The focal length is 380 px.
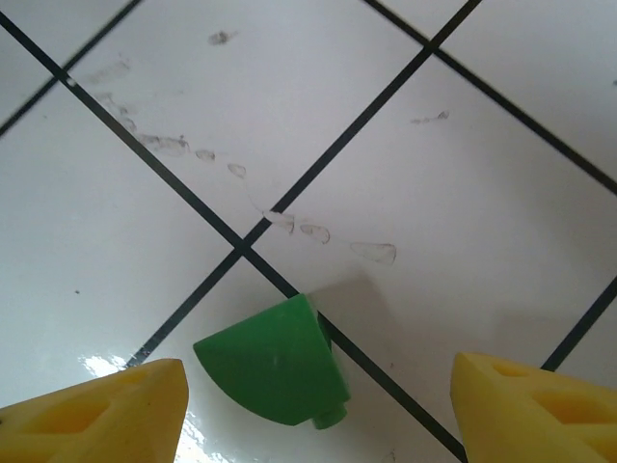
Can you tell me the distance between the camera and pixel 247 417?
123mm

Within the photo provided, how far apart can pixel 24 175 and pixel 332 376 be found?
0.439ft

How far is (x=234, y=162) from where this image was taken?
0.448 ft

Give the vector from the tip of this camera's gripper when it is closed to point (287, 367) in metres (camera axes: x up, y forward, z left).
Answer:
(0.002, 0.001, 0.007)

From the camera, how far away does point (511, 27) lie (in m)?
0.138

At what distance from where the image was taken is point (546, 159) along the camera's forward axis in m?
0.130

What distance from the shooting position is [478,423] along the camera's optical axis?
0.079m

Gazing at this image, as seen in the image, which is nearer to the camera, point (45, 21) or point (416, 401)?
point (416, 401)

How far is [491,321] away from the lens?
123 mm

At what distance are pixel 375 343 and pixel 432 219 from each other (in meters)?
0.046

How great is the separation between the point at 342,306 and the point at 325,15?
0.354 feet

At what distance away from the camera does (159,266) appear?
13.2cm

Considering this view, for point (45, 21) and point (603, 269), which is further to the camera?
point (45, 21)

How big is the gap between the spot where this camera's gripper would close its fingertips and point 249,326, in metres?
0.021

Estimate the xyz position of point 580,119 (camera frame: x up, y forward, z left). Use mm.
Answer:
(41, 132, -95)

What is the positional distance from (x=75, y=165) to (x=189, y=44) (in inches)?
2.45

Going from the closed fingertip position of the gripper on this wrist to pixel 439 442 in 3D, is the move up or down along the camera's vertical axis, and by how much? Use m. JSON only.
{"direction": "down", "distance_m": 0.031}

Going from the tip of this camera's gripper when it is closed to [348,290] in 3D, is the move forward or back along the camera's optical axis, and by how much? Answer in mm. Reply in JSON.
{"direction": "forward", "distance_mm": 34}

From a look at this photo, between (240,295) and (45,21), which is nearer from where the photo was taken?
(240,295)

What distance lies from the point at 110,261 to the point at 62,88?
71mm

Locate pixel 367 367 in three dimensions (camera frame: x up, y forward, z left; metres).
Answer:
(-0.043, 0.123, -0.019)

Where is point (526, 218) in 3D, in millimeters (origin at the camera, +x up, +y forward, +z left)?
(6, 128, -74)

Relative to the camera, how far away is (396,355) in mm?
124

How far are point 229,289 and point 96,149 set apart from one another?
0.240ft

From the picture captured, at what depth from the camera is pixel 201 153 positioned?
0.138 meters
